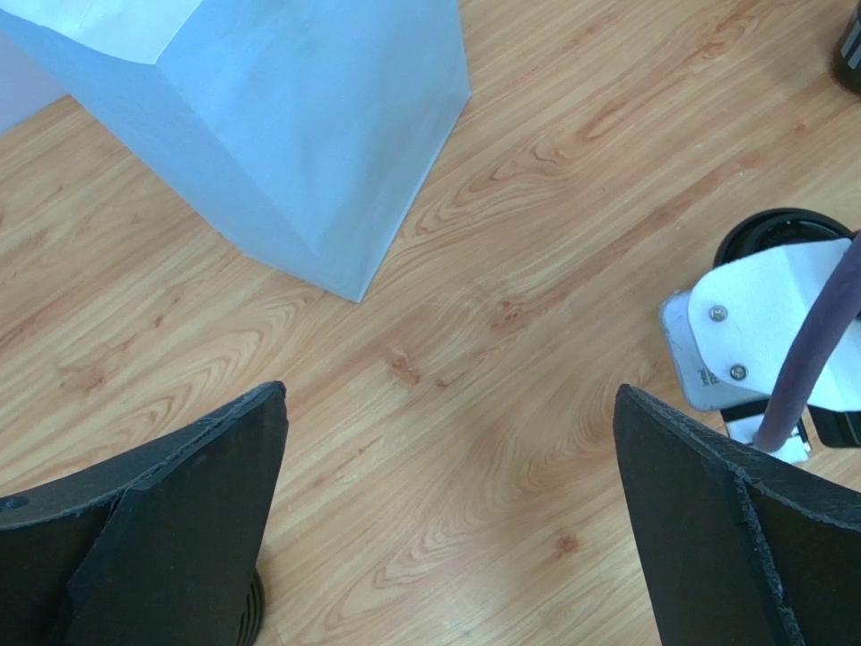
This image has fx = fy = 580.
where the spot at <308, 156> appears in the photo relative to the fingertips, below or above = above
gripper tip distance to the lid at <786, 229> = 27.3 centimetres
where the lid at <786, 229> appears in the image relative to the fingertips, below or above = above
